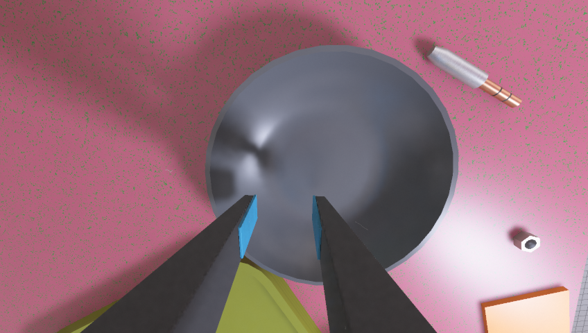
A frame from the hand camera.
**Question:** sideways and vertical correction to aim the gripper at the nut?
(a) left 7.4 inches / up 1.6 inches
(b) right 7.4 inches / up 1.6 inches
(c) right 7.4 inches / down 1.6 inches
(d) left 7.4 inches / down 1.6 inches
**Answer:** (c) right 7.4 inches / down 1.6 inches

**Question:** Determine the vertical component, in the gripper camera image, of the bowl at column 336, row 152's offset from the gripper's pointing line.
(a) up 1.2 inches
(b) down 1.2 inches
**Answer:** (a) up 1.2 inches

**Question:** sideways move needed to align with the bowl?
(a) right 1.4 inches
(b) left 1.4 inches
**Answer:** (a) right 1.4 inches

